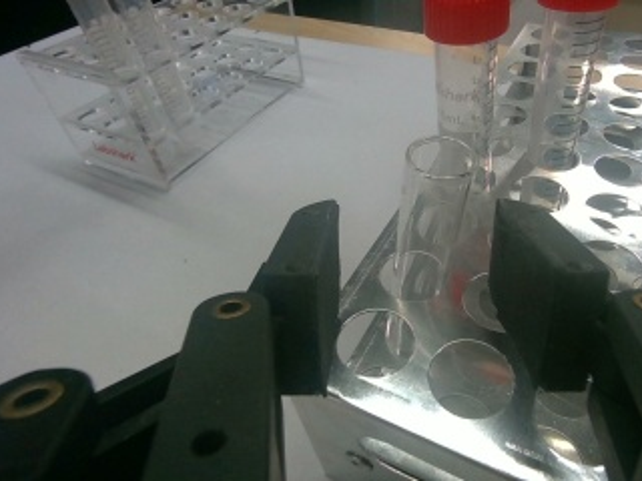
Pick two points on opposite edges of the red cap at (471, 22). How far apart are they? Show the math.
Real span: about 2.0 cm
Opposite edges: (424, 22), (508, 22)
Span in the image = 508 - 424 = 84 px
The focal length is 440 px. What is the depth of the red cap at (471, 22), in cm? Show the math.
Distance = focal length * real span / span in the image = 440 * 2.0 / 84 = 10.5 cm
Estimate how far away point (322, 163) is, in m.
0.28
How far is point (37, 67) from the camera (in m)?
0.24
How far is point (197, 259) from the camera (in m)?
0.23
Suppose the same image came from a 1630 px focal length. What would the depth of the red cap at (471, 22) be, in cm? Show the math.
Distance = focal length * real span / span in the image = 1630 * 2.0 / 84 = 38.8 cm
